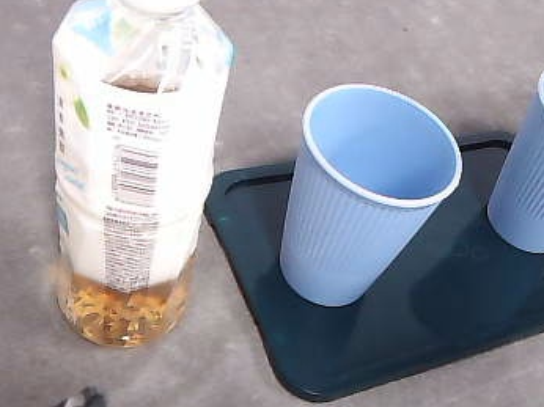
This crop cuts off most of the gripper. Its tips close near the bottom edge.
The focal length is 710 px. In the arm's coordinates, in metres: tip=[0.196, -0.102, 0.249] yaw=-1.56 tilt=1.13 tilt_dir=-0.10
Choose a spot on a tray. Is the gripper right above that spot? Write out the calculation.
Tray: pixel (459, 294)
Where the gripper would land: below the image
Error right in the image ≈ 0.127 m
Error up in the image ≈ 0.217 m
Image right, in the arm's axes = (cos(yaw), sin(yaw)) = (cos(-1.56), sin(-1.56)) = (0.011, -1.000)
Image up, in the arm's axes = (-sin(yaw), cos(yaw)) = (1.000, 0.011)
Move = error right × image right + error up × image up = 0.127 × (0.011, -1.000) + 0.217 × (1.000, 0.011) = (0.218, -0.125) m
Goal = tip + move = (0.196, -0.102) + (0.218, -0.125) = (0.414, -0.227) m
Distance to move = √(0.218² + (-0.125)²) = 0.251 m
Lined up (within 0.02 m)? 0.251 ≥ 0.02, so no
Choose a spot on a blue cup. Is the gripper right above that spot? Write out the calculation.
Blue cup: pixel (379, 161)
Where the gripper would land: below the image
Error right in the image ≈ 0.057 m
Error up in the image ≈ 0.243 m
Image right, in the arm's axes = (cos(yaw), sin(yaw)) = (cos(-1.56), sin(-1.56)) = (0.011, -1.000)
Image up, in the arm's axes = (-sin(yaw), cos(yaw)) = (1.000, 0.011)
Move = error right × image right + error up × image up = 0.057 × (0.011, -1.000) + 0.243 × (1.000, 0.011) = (0.244, -0.054) m
Goal = tip + move = (0.196, -0.102) + (0.244, -0.054) = (0.440, -0.156) m
Distance to move = √(0.244² + (-0.054)²) = 0.250 m
Lined up (within 0.02 m)? 0.250 ≥ 0.02, so no
